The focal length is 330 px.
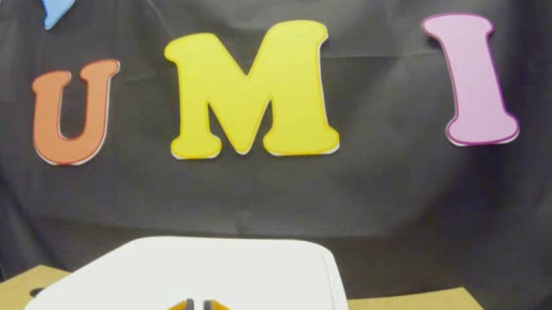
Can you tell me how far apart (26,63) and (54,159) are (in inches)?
15.36

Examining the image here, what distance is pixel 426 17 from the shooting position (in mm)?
548

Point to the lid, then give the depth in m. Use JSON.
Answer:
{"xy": [253, 275], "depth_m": 0.216}

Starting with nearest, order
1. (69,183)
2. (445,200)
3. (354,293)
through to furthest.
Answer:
(445,200) < (354,293) < (69,183)

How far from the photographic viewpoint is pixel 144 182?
66.7 cm

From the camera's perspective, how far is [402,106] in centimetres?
56.8

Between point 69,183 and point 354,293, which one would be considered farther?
point 69,183

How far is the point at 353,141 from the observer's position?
0.59 metres

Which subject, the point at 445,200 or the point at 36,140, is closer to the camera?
the point at 445,200

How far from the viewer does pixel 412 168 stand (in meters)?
0.57

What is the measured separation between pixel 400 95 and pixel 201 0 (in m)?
0.49

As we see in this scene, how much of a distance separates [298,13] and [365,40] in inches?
5.97

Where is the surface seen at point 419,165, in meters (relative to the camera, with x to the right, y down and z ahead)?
(0.279, 0.020, 0.563)

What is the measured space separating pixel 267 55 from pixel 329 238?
1.416 ft

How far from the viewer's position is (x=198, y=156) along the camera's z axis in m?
0.66

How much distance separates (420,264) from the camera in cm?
58.5

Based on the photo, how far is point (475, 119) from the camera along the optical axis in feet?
1.72

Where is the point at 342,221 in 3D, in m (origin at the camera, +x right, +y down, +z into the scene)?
(0.134, 0.144, 0.600)
